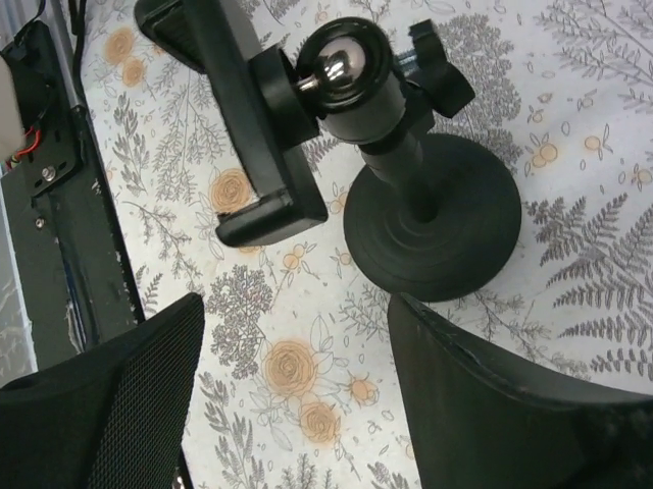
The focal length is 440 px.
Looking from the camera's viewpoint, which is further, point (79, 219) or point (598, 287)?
point (79, 219)

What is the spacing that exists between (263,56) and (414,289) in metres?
0.203

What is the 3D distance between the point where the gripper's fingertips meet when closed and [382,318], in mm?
162

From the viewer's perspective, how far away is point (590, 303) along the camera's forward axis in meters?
0.264

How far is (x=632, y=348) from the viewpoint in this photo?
25.4 centimetres

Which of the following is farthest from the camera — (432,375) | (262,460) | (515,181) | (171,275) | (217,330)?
(171,275)

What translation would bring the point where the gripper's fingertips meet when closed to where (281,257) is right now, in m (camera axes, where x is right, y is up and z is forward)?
(-0.024, 0.010, 0.184)

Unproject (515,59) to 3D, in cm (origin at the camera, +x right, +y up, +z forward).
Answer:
(12.5, 12.3, 30.1)

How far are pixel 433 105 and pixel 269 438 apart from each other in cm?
25.4

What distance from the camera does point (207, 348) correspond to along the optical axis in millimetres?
340

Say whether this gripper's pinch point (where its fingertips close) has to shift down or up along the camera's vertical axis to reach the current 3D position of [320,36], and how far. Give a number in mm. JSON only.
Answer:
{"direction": "up", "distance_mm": 76}

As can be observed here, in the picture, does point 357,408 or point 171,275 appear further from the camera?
point 171,275

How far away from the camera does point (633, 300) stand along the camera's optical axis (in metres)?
0.258

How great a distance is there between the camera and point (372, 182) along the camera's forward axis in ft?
0.997

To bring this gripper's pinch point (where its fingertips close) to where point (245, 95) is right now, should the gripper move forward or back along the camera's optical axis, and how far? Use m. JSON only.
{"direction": "back", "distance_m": 0.042}

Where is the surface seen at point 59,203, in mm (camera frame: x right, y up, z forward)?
(-262, 41, 416)

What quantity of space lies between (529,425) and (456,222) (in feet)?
0.724

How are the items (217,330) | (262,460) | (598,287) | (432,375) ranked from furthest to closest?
(217,330)
(262,460)
(598,287)
(432,375)

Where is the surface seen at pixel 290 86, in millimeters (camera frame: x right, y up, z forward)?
(-9, 40, 111)

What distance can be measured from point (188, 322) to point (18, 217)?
41.1cm

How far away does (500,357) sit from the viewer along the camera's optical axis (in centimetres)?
9.3

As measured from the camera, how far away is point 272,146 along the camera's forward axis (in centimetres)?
10.6

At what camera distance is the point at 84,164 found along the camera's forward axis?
41.4cm

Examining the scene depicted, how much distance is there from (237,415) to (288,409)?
1.66 inches

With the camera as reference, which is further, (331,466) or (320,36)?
(331,466)

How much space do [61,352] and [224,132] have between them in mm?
247

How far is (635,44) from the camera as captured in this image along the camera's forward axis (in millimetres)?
280
